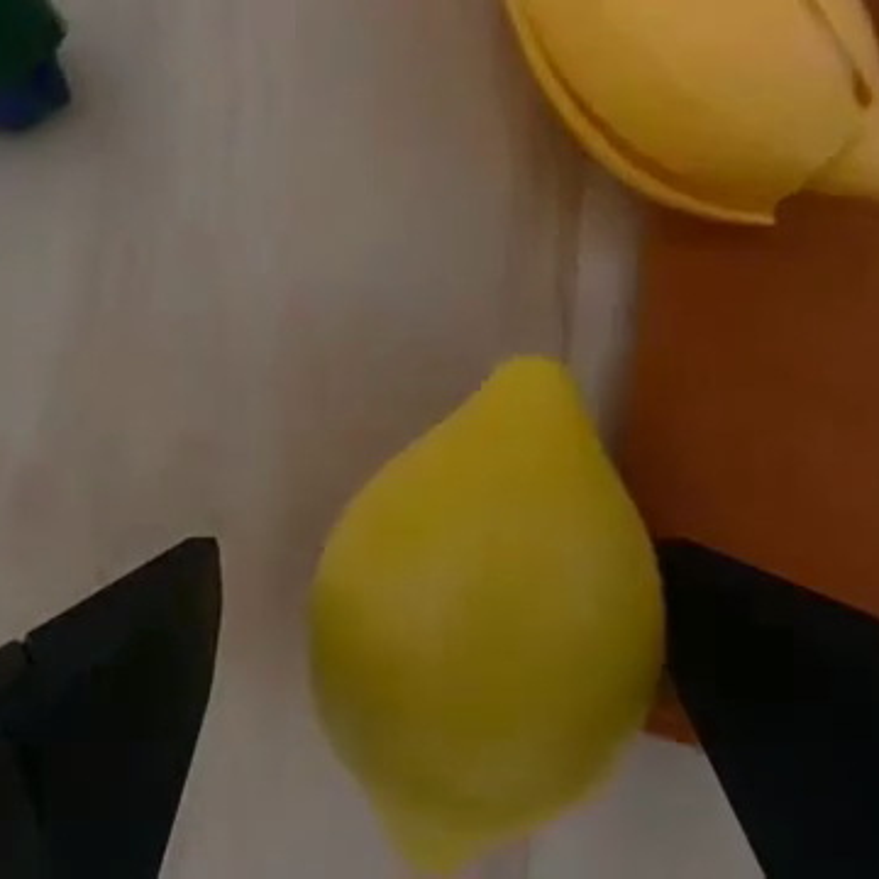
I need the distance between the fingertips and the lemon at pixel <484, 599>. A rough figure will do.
~2 cm.

